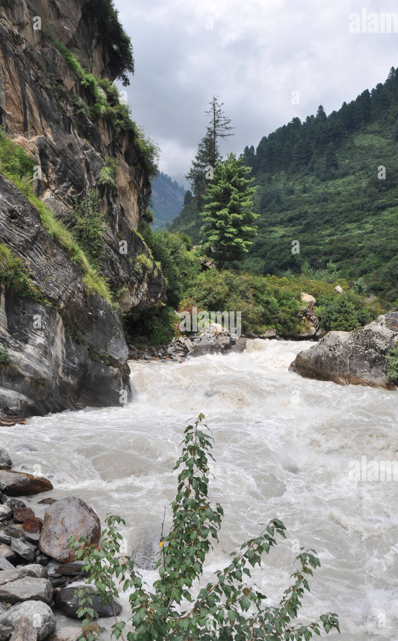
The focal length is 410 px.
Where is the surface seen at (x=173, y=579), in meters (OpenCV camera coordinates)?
(-0.17, 1.69, 2.55)

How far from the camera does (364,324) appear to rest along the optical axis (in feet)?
92.7

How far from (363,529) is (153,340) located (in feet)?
58.6

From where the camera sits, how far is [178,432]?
34.8 ft

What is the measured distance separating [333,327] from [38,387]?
22.6 meters

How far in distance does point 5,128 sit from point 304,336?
70.1ft

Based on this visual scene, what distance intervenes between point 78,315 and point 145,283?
850 centimetres

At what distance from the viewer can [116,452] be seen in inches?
338

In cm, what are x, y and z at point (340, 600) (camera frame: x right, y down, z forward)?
(178, 352, 485)

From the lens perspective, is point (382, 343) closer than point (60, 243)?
No

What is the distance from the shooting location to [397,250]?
172ft

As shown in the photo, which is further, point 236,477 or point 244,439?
point 244,439

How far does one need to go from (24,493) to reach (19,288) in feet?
18.7

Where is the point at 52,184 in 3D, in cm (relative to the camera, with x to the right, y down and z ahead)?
(-552, -512, 1599)

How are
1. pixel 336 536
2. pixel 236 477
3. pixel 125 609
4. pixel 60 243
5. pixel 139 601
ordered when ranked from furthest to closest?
pixel 60 243 > pixel 236 477 > pixel 336 536 > pixel 125 609 > pixel 139 601

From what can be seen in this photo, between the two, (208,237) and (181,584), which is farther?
(208,237)

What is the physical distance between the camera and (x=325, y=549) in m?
5.93

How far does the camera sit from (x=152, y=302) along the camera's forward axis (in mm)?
22421

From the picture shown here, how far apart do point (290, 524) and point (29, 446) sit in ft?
17.0

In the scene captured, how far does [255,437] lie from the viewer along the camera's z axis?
10520 millimetres

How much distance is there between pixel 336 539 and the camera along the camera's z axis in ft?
20.3

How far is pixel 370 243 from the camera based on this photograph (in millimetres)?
57400

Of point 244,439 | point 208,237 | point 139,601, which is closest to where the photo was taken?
point 139,601
